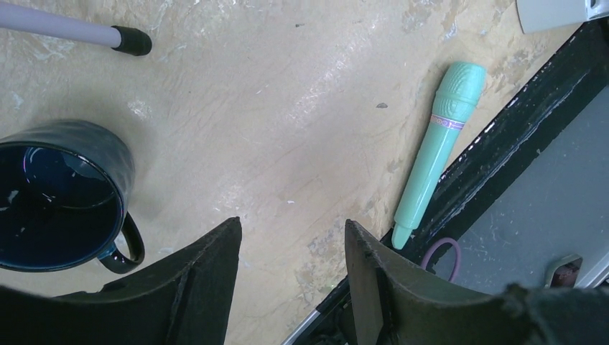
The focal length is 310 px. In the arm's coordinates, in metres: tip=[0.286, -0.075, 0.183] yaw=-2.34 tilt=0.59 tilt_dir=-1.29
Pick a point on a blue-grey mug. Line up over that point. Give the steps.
Blue-grey mug: pixel (64, 231)
Where the gripper would land: (244, 143)
Gap right in the picture ≈ -0.145 m
Gap up in the picture ≈ -0.046 m
Picture right, in the arm's axes = (cos(yaw), sin(yaw)) = (cos(-2.34), sin(-2.34)) = (-0.696, -0.718)
Picture up, in the arm's axes = (-sin(yaw), cos(yaw)) = (0.718, -0.696)
Move = gap right · picture right + gap up · picture up = -0.145 · (-0.696, -0.718) + (-0.046) · (0.718, -0.696) = (0.068, 0.136) m
New position = tip + move = (0.286, -0.075) + (0.068, 0.136) = (0.354, 0.061) m
Distance to move = √(0.068² + 0.136²) = 0.152 m
Lined up before the move (within 0.02 m)? 0.152 ≥ 0.02, so no
